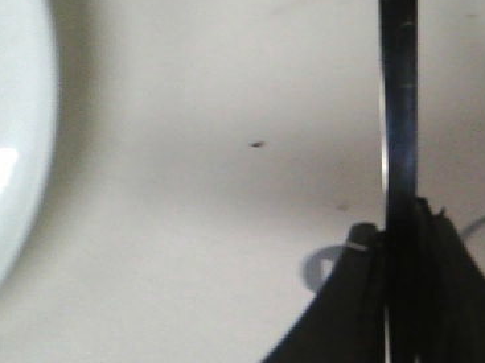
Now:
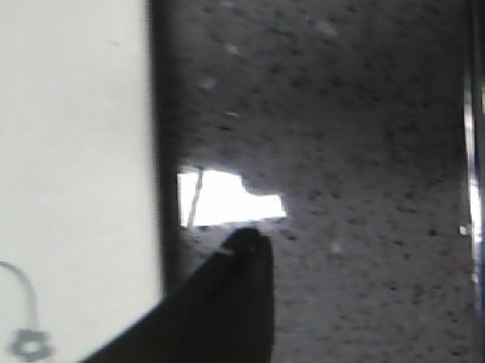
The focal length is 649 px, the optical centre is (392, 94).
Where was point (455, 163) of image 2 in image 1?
out of view
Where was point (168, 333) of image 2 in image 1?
on the gripper
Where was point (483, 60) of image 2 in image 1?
out of view
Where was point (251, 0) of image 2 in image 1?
out of view
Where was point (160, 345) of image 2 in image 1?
on the gripper
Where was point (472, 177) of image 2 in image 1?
out of view
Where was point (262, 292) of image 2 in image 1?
on the gripper
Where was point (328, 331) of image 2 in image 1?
out of view
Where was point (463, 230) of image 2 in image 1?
out of view
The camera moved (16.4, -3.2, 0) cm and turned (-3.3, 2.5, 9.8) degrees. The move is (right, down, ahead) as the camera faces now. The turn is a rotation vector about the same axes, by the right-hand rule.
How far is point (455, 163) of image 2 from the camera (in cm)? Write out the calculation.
Match in image 1: out of view, so can't triangulate
Depth by eye ≈ 20.5 cm
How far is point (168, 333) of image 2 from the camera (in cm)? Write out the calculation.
Match in image 1: it moves with the camera, so can't triangulate
Depth by eye ≈ 8.0 cm
